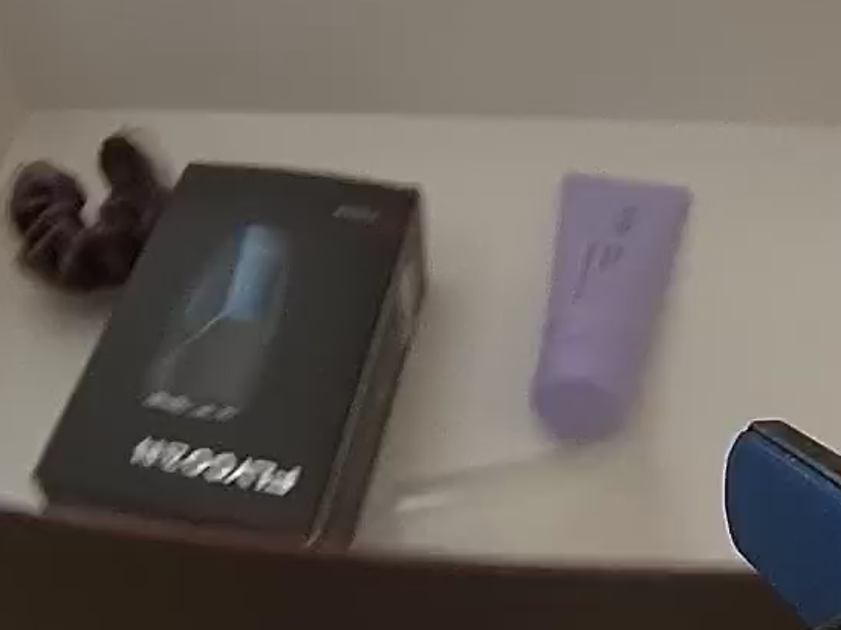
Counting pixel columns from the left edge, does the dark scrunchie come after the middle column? no
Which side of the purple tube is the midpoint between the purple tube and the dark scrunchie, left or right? left
